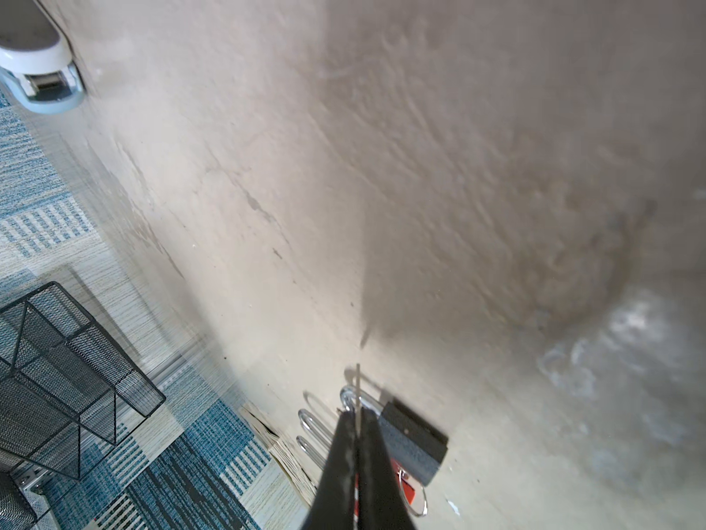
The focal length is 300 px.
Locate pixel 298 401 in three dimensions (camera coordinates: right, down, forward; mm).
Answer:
(-44, 103, 244)

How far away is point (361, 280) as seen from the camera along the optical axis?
0.324 ft

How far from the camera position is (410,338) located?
9.9cm

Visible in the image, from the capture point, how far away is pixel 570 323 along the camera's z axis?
0.198 feet

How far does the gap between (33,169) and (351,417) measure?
23.89 inches

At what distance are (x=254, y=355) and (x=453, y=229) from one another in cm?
23.1

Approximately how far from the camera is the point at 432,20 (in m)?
0.05

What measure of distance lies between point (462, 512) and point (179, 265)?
0.25 metres

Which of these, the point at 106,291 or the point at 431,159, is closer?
the point at 431,159

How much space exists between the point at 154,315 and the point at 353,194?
2.471 feet

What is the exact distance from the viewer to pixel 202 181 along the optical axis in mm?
135

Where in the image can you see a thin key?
(358, 381)

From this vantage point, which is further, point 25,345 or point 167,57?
point 25,345

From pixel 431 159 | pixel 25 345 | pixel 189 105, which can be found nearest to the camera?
pixel 431 159

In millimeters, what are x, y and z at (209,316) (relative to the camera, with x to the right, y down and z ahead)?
(-136, 45, 285)

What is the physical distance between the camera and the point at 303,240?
4.26 inches

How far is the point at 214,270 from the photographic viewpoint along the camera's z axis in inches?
7.70

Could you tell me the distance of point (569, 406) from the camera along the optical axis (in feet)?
0.24
